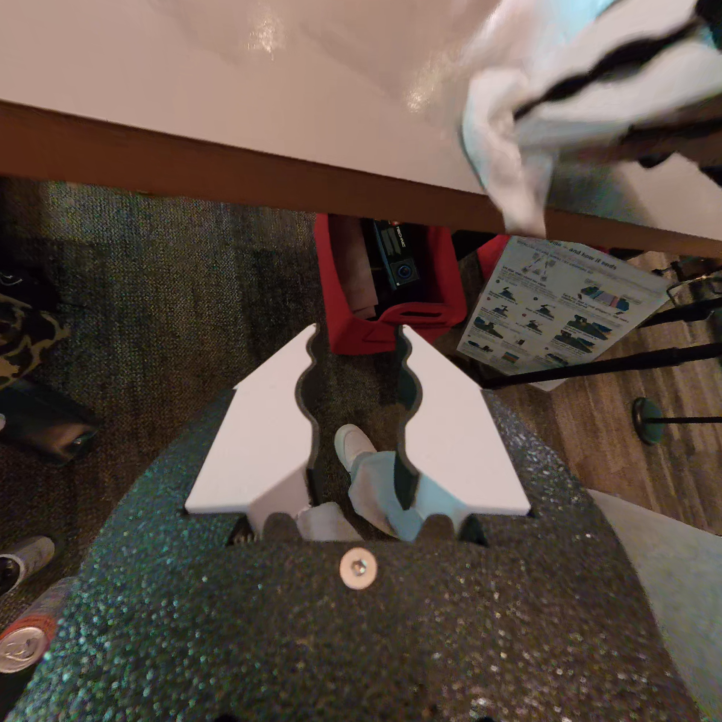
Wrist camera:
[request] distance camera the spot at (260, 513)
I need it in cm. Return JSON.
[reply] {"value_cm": 6.3}
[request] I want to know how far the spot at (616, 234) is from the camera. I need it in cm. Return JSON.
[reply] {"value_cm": 26.6}
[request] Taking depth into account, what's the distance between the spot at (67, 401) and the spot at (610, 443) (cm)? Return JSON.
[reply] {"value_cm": 200.8}
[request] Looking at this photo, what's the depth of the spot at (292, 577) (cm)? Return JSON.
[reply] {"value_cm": 4.9}
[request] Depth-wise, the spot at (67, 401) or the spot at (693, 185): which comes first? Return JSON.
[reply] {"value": "spot at (693, 185)"}
